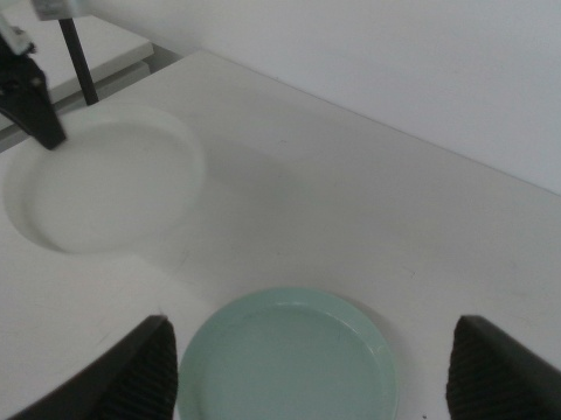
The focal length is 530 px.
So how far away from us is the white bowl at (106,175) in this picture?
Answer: 561mm
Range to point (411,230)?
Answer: 584mm
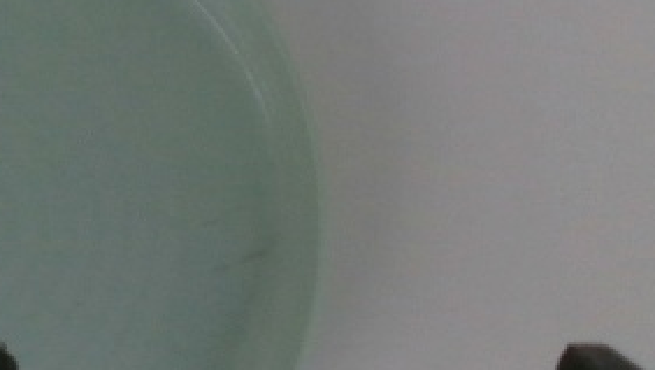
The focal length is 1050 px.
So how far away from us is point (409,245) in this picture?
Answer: 246mm
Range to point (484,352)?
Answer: 245mm
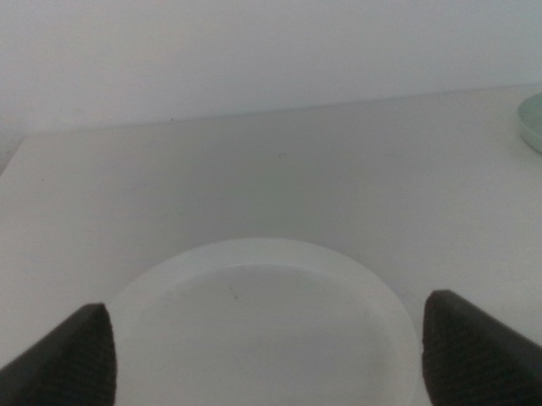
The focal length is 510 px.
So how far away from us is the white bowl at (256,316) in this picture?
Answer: 324mm
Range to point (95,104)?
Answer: 594mm
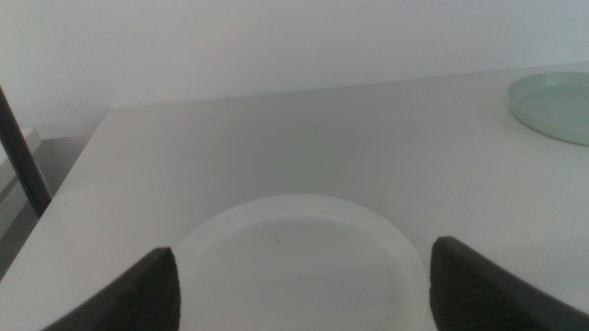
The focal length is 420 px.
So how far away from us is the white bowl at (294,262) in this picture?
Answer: 321mm
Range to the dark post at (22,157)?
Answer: 401mm
